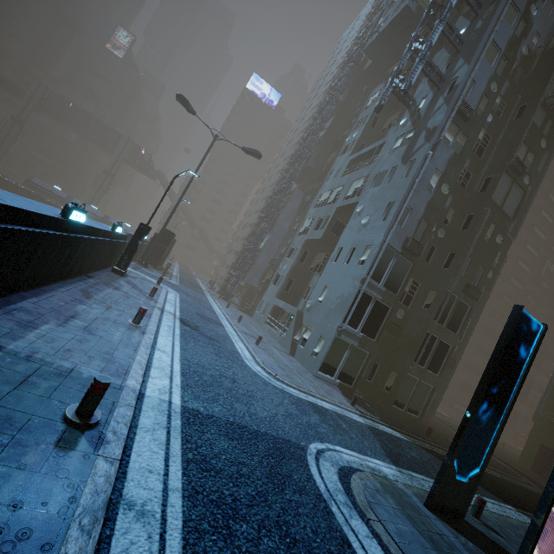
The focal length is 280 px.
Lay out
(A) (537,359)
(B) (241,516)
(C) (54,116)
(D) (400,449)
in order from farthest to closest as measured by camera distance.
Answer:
(C) (54,116), (A) (537,359), (D) (400,449), (B) (241,516)

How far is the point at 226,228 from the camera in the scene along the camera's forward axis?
258 feet

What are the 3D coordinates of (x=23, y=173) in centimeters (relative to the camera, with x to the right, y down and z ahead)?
(-5773, -2358, 6316)

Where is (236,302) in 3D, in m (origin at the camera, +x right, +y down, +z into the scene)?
(-5.10, 3.23, 35.06)

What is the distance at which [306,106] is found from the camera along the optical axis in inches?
2547

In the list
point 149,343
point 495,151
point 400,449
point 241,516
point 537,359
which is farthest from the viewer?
point 537,359

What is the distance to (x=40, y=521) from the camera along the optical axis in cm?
247

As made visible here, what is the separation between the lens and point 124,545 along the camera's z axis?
104 inches

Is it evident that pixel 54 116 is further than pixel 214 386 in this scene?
Yes

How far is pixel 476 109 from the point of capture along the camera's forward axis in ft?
56.5

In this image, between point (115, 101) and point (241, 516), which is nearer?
point (241, 516)

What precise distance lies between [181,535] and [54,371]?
3268 mm

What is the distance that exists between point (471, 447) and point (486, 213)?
1647 centimetres

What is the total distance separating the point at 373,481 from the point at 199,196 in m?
78.9

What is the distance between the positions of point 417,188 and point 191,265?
68.1 metres

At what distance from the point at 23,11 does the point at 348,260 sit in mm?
108016

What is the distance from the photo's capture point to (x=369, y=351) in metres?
16.1

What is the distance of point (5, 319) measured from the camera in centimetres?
525

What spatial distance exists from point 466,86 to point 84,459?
22.9m

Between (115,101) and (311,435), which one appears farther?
(115,101)

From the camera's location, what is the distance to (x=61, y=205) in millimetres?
44969

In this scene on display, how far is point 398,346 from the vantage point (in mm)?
18688

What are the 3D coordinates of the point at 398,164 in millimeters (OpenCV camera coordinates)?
(7951, -7385, 18109)
